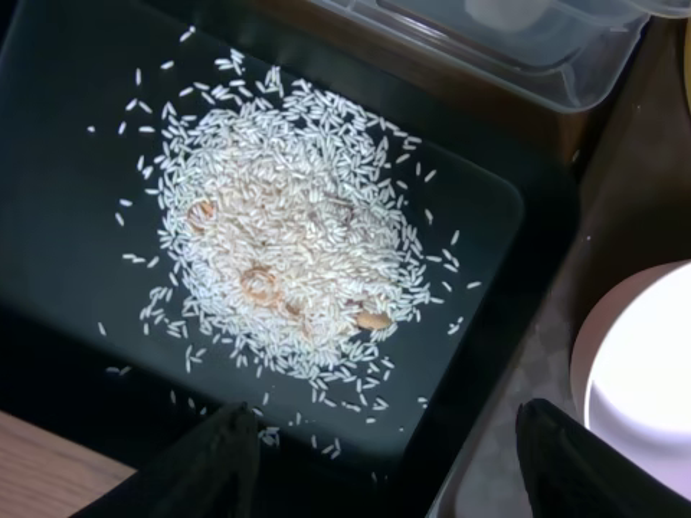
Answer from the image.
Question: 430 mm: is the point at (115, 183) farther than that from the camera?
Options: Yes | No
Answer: No

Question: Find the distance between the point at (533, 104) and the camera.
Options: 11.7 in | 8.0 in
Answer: 8.0 in

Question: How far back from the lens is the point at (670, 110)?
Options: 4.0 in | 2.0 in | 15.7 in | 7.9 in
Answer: 7.9 in

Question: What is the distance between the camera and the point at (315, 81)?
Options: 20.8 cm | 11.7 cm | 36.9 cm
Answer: 20.8 cm

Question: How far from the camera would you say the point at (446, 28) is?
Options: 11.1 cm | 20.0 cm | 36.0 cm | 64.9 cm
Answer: 20.0 cm

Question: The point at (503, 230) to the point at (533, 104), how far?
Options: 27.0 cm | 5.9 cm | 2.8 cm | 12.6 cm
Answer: 5.9 cm

